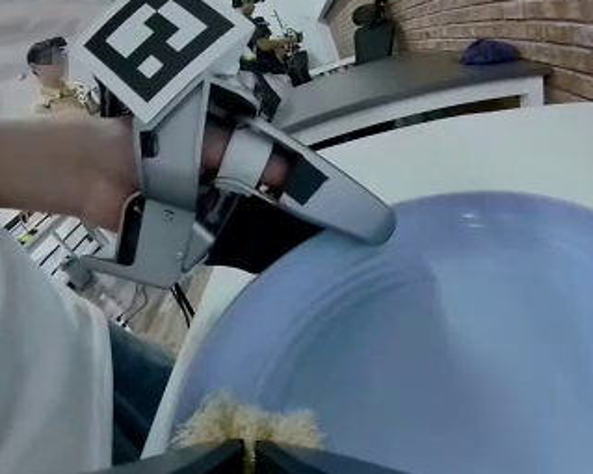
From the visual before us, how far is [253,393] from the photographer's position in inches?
5.06

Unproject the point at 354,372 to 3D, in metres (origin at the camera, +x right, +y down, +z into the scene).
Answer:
(0.031, 0.068, 0.132)

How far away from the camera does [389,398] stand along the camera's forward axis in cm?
11.6

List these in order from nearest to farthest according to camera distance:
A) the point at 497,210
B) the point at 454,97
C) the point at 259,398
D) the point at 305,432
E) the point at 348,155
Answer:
1. the point at 305,432
2. the point at 259,398
3. the point at 497,210
4. the point at 348,155
5. the point at 454,97

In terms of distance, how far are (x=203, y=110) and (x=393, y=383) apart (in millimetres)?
152

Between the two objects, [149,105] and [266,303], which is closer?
[149,105]

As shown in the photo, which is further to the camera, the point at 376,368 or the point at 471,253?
the point at 471,253

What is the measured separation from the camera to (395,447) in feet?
0.32

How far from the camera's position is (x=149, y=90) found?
10.8 centimetres

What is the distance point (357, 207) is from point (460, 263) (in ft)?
0.23

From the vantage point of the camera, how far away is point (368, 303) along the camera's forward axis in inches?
6.39

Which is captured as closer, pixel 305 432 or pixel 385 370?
pixel 305 432

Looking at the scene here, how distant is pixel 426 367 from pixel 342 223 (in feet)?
0.28

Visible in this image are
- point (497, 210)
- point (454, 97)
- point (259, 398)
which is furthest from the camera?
point (454, 97)

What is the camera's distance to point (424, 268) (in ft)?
0.54

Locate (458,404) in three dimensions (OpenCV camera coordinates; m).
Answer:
(0.075, 0.069, 0.103)

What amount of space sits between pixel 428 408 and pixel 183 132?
16.4 centimetres

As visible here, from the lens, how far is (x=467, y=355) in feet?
0.39

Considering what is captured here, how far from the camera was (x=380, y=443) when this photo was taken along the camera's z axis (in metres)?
0.10

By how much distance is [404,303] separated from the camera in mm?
155

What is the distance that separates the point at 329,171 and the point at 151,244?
0.337 feet

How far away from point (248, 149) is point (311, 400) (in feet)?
0.43

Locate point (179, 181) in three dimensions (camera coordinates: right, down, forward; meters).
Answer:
(-0.053, -0.027, 0.124)
